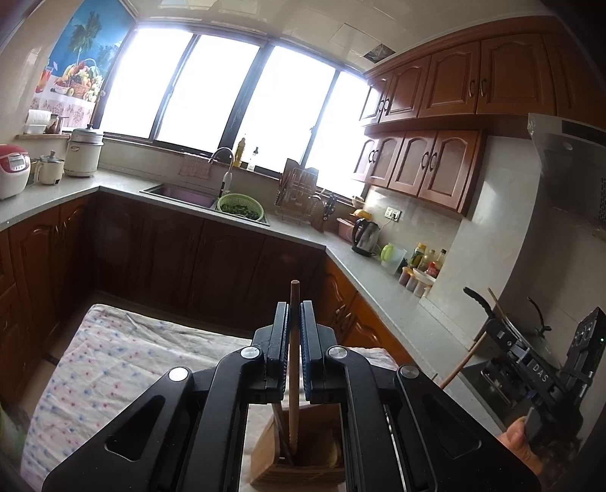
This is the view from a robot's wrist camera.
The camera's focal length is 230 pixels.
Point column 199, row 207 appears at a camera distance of 122.4cm.
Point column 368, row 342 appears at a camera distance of 81.6cm.
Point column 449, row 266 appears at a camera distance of 86.3cm.
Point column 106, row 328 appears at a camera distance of 34.4cm.
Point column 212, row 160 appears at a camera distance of 156.9cm.
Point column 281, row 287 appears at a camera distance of 141.0cm.
